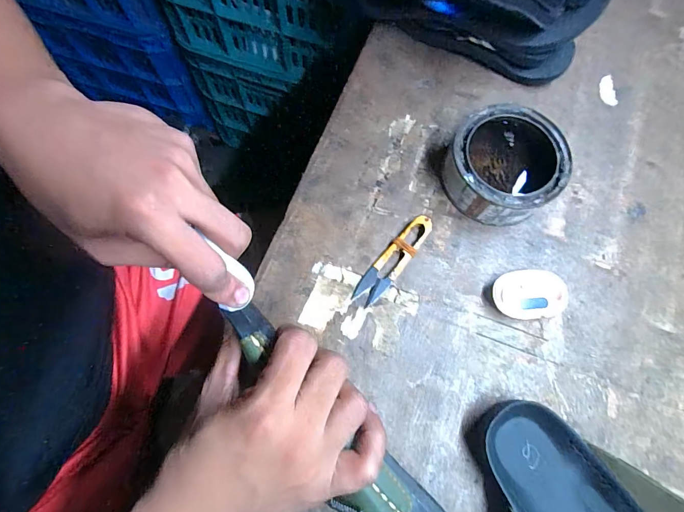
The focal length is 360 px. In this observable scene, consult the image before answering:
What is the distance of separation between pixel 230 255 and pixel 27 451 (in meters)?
0.34

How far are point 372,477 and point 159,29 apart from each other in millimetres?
764

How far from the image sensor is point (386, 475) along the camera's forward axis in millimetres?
213

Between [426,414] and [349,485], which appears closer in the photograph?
[349,485]

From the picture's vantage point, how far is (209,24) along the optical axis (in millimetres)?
600

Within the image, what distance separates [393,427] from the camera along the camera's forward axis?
0.959ft

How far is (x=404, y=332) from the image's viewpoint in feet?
1.04

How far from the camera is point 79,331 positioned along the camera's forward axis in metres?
0.41

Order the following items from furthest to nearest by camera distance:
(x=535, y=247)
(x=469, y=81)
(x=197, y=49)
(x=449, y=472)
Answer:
(x=197, y=49) > (x=469, y=81) > (x=535, y=247) > (x=449, y=472)

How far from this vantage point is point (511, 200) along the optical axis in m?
0.31

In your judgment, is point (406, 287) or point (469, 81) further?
point (469, 81)

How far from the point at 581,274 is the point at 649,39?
0.31 m

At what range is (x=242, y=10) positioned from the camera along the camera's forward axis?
1.819ft

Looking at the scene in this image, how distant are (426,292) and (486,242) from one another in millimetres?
79

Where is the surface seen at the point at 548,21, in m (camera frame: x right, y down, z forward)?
(0.192, -0.218, 0.338)

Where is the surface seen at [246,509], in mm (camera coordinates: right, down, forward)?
(-52, 139, 194)

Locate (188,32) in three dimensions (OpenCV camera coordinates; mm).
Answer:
(-261, -381, 619)

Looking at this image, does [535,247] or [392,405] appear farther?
[535,247]

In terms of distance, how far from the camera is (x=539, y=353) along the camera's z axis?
0.31m

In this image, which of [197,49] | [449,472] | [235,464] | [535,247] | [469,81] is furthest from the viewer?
[197,49]

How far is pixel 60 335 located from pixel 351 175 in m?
0.36

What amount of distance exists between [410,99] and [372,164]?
91 millimetres

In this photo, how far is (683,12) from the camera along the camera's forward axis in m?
0.43
